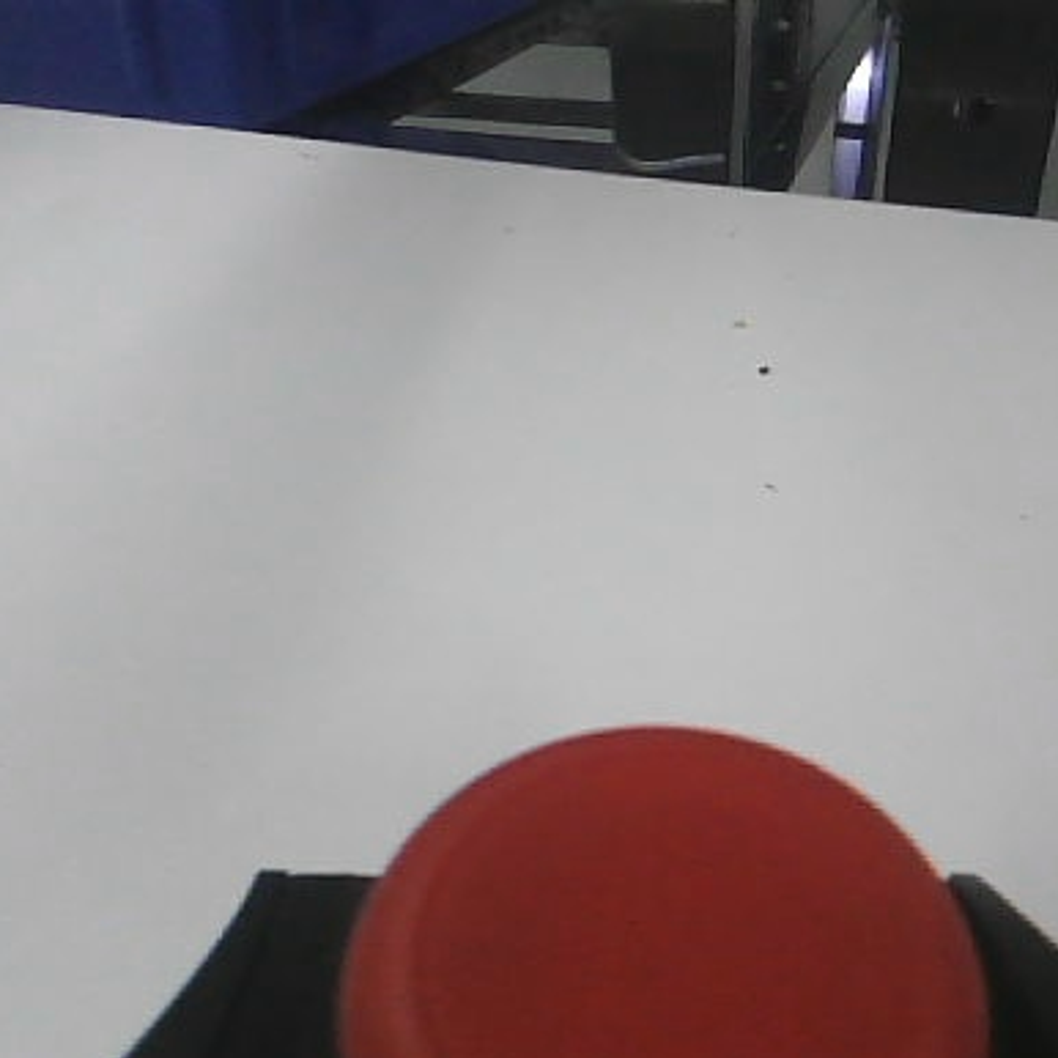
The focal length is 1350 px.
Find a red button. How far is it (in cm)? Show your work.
Location: (664, 1020)
Endpoints: (341, 1022), (985, 1022)
Size in pixels = 985 - 341 = 644 px
Real size ~ 3.8 cm
Distance = focal length * real size / size in pixels = 1350 * 3.8 / 644 = 8.0 cm
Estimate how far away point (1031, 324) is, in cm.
25.4
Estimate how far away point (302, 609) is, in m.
0.202
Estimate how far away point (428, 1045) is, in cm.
7.7
